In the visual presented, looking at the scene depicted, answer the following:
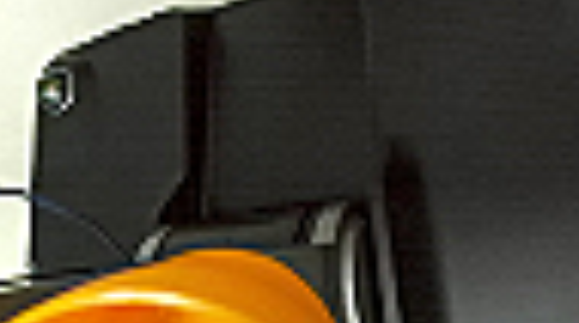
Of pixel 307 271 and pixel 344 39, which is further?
pixel 344 39

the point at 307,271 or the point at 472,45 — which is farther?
the point at 472,45

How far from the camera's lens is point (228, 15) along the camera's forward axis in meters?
0.597

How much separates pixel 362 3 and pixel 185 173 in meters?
0.224

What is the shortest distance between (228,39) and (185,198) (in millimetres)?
180

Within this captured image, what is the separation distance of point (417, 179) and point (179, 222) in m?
0.220

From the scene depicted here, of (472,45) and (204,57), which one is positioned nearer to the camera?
(472,45)

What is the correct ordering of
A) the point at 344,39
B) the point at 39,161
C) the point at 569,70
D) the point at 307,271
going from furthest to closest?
the point at 39,161 > the point at 344,39 > the point at 569,70 > the point at 307,271

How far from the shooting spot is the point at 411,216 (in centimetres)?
40.7

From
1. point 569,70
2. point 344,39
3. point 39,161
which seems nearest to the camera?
point 569,70

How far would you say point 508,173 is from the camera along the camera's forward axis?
0.397 metres

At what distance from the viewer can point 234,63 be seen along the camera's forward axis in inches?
22.64

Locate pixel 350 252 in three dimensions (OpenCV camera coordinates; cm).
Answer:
(3.9, 5.9, 35.4)

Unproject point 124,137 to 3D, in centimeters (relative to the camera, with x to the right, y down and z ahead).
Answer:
(-17.4, -2.6, 57.4)

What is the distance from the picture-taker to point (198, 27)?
1.912ft

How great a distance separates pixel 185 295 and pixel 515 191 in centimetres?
33.7

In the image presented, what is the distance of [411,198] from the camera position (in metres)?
0.413

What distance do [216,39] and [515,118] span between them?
32.0 cm

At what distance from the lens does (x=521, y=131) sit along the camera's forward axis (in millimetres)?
400

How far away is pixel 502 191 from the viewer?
395 millimetres

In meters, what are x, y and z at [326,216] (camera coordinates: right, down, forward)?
(0.025, 0.038, 0.376)

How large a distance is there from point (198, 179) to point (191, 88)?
0.312 ft

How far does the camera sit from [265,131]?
53.5cm
